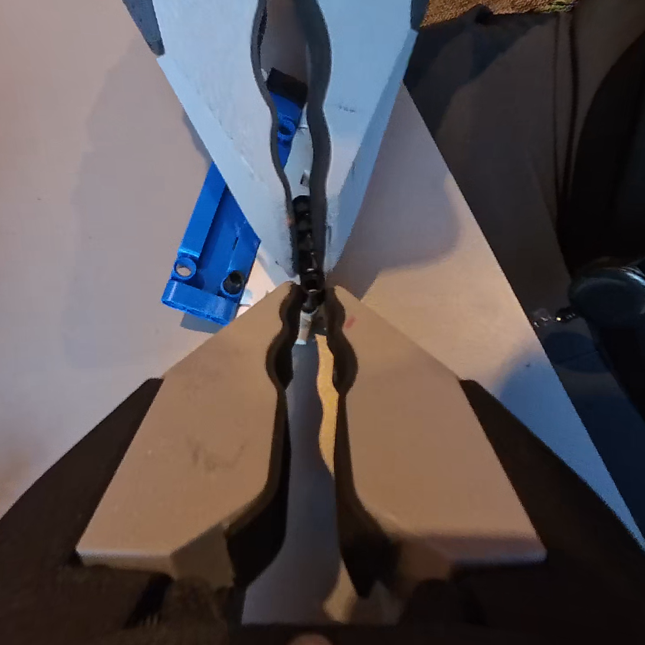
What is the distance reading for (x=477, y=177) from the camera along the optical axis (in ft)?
0.906

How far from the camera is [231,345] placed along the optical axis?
10.4 centimetres

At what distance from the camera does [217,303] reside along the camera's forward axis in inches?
6.09

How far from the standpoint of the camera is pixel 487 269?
167 mm

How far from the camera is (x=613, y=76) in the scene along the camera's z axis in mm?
256

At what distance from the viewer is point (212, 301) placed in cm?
15.4

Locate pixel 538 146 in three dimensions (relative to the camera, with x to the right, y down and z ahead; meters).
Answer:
(0.125, -0.102, 0.280)

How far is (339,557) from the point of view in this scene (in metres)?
0.139

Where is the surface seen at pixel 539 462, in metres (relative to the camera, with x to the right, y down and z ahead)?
(0.035, 0.023, 0.078)

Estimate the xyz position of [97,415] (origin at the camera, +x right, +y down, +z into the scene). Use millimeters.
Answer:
(-76, 31, 157)

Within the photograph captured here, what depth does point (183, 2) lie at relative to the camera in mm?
107

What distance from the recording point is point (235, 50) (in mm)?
112
